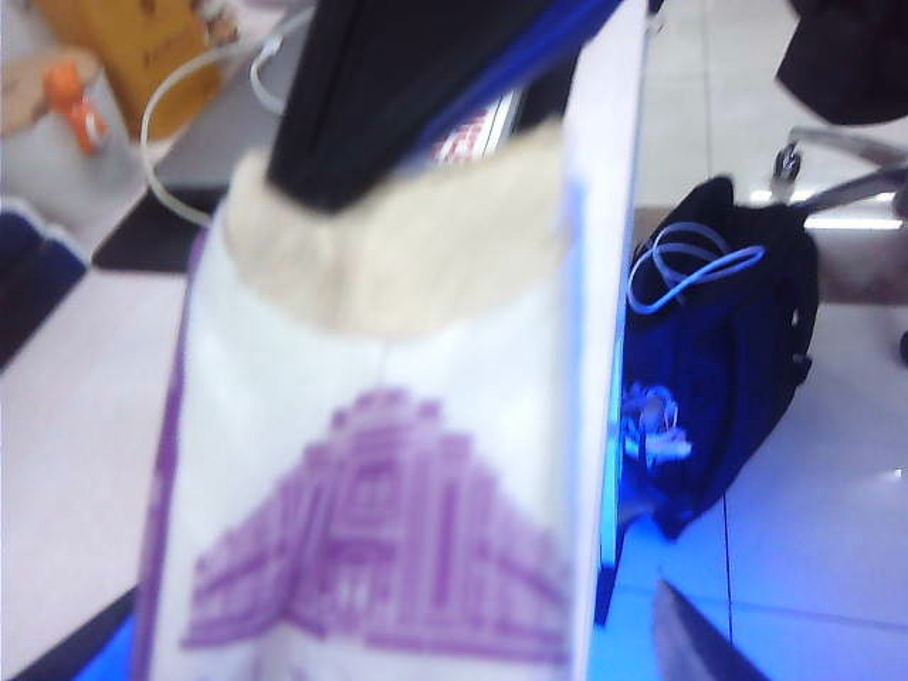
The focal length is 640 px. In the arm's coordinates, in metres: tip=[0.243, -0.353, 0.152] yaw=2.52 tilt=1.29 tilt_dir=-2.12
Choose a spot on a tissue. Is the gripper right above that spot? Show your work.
Tissue: at (399, 247)
Going straight down, the gripper lands at: (403, 600)
Offset right in the image: about 0.012 m
Offset up in the image: about 0.021 m
Image right, in the arm's axes = (cos(yaw), sin(yaw)) = (cos(2.52), sin(2.52)) = (-0.813, 0.582)
Image up, in the arm's axes = (-sin(yaw), cos(yaw)) = (-0.582, -0.813)
Move = offset right * image right + offset up * image up = 0.012 * (-0.813, 0.582) + 0.021 * (-0.582, -0.813) = (-0.022, -0.010) m
New position = tip + move = (0.243, -0.353) + (-0.022, -0.010) = (0.221, -0.363) m
Distance to move = sqrt((-0.022)^2 + (-0.010)^2) = 0.024 m
Lined up (within 0.02 m)? 0.024 >= 0.02, so no
